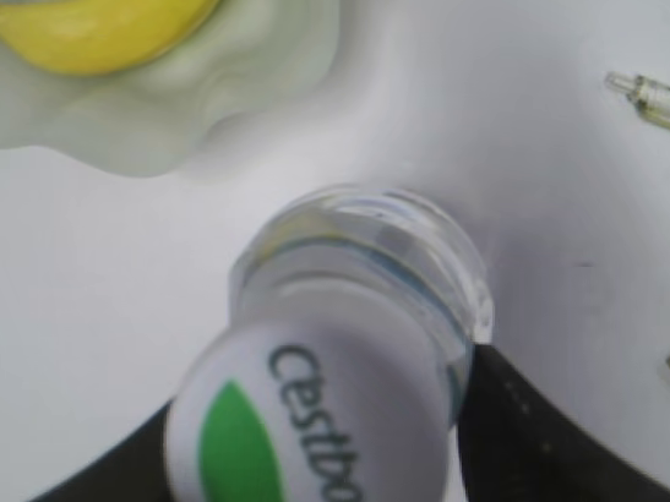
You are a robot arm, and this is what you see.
Question: For this image, determine the depth of point (560, 262). (in centimetres)
Answer: 26 centimetres

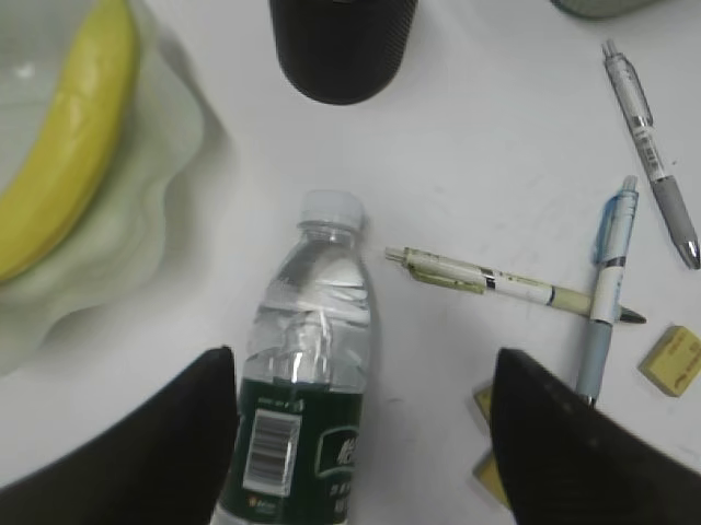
Question: For this image, determine the depth of point (633, 19). (in centimetres)
Answer: 34 centimetres

